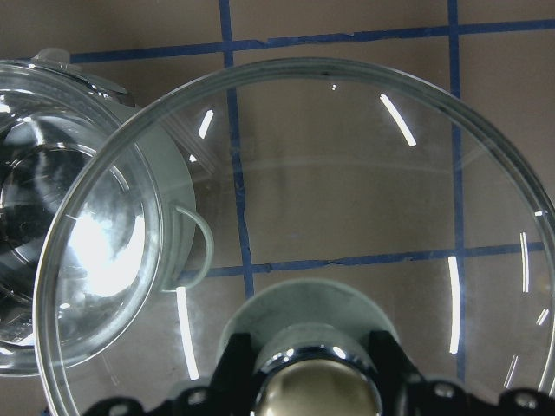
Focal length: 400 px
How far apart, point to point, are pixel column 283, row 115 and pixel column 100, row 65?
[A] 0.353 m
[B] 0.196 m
[B] 0.196 m

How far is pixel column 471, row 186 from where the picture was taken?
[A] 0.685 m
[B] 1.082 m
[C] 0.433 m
[C] 0.433 m

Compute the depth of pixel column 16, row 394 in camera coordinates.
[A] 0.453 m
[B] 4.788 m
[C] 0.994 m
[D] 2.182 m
[A] 0.453 m

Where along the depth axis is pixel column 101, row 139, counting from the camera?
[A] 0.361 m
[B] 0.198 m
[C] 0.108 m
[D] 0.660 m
[A] 0.361 m

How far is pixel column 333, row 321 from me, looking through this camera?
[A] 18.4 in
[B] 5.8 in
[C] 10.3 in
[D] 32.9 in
[B] 5.8 in

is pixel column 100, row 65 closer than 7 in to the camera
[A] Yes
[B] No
[B] No

